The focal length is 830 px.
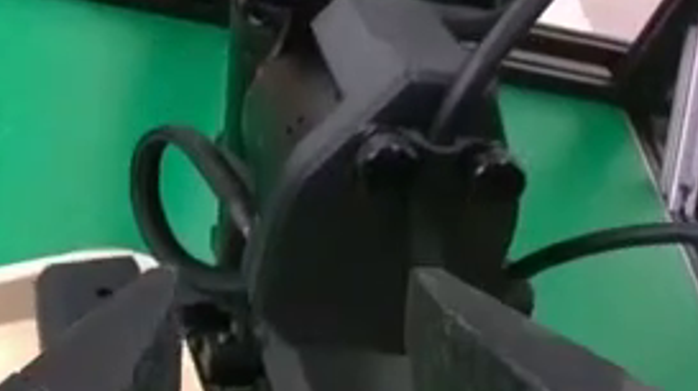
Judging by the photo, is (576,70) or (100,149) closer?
(100,149)

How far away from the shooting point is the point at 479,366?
8.6 centimetres

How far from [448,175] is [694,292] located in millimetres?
455

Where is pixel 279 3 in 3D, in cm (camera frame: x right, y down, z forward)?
(-1.8, -5.0, 21.3)

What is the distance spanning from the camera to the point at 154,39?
1.911 ft

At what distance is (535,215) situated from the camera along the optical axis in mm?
584

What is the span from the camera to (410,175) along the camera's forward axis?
17.8 cm

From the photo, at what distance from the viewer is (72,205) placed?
465 mm

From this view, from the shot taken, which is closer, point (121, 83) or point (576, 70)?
point (121, 83)

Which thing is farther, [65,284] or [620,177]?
[620,177]

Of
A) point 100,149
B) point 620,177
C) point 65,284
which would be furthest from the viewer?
point 620,177

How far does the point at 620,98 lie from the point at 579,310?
22.9 cm

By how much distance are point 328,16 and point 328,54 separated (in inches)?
0.55

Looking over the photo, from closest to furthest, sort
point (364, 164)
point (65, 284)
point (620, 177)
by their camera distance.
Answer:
1. point (364, 164)
2. point (65, 284)
3. point (620, 177)

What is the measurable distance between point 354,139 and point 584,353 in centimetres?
9.8

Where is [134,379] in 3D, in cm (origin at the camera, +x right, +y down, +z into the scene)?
(-1.9, 1.6, 7.2)

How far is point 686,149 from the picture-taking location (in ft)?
2.119

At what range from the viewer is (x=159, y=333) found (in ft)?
0.276

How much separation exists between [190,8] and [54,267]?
1.148ft

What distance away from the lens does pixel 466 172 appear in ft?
0.598

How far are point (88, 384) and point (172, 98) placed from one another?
49.7 cm

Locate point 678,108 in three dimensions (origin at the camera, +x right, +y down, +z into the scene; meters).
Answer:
(0.241, -0.066, 0.656)

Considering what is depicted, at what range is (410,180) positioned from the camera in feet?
0.588
